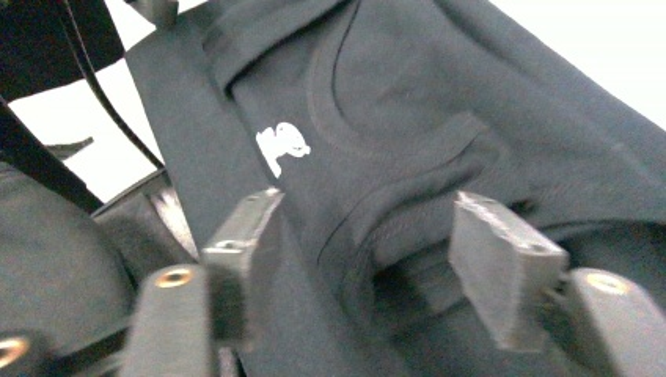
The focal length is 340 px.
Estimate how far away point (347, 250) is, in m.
0.128
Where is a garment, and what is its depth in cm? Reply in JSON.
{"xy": [409, 228], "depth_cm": 12.3}
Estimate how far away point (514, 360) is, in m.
0.113
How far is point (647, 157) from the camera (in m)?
0.136
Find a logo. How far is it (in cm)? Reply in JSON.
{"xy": [281, 145], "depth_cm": 17.7}
